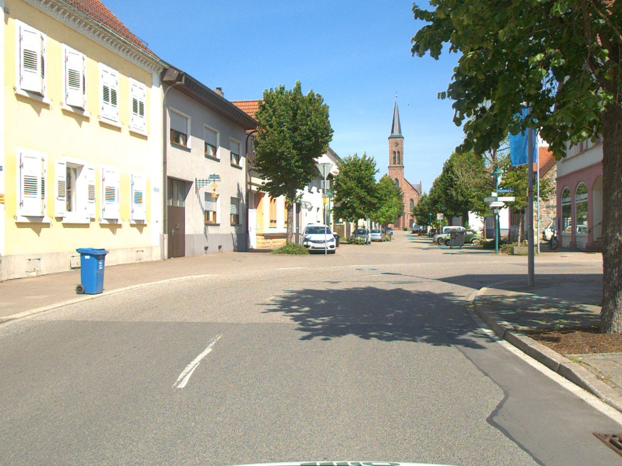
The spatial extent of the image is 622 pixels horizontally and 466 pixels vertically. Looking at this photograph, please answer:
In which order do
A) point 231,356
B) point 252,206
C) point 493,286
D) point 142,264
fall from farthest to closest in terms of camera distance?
point 252,206 > point 142,264 > point 493,286 > point 231,356

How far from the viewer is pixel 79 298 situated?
12774mm

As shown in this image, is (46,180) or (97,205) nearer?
(46,180)

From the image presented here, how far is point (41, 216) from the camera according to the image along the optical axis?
1644 centimetres

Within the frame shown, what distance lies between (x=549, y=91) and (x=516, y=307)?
13.2ft

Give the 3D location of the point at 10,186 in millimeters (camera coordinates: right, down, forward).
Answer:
(-7487, -1102, 15693)

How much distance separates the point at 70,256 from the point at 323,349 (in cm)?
1257

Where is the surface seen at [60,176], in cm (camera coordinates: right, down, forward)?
(-702, -151, 1769)

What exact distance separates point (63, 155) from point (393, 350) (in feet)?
44.2

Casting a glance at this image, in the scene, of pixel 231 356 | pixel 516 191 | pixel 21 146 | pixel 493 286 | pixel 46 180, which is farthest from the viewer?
pixel 516 191

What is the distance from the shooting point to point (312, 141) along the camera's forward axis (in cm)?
3012

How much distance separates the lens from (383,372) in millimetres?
6631

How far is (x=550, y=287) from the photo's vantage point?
45.0ft

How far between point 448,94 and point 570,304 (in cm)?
437

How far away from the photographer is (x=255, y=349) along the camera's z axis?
7.83 meters

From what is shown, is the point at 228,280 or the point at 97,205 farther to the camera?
the point at 97,205

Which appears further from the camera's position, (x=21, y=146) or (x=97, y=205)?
(x=97, y=205)

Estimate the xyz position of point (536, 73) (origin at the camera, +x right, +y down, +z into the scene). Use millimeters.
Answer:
(2793, -1878, 7733)

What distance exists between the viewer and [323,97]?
3169 centimetres

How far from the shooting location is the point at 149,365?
23.0 feet

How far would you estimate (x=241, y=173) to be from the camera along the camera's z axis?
35151 mm

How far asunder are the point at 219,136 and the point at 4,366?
25.2m

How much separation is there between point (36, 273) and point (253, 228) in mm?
22864
